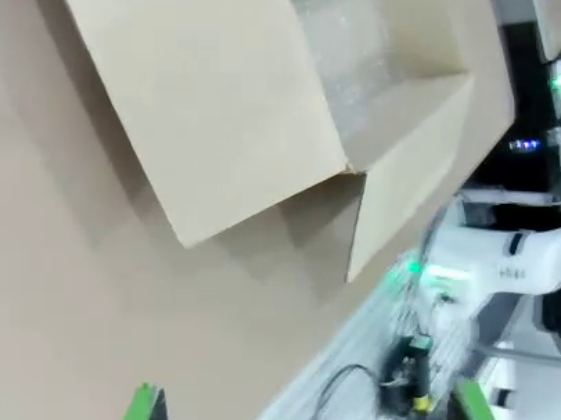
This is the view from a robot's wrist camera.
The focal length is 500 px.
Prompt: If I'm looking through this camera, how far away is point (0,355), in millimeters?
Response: 275mm

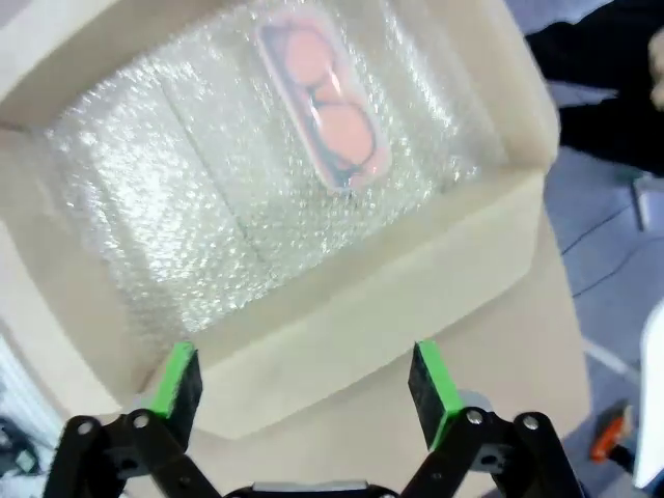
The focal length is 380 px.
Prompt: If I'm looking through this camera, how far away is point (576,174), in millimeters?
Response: 1253mm

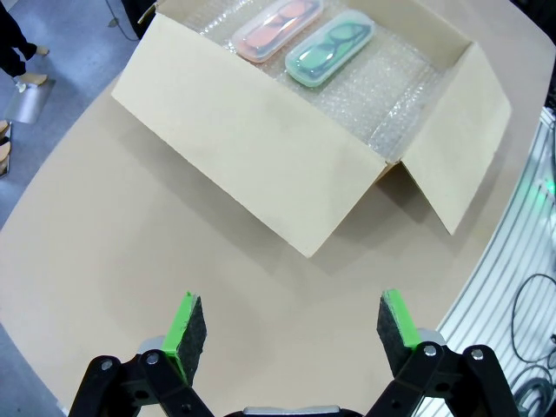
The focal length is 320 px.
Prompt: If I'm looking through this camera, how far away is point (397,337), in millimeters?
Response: 104mm

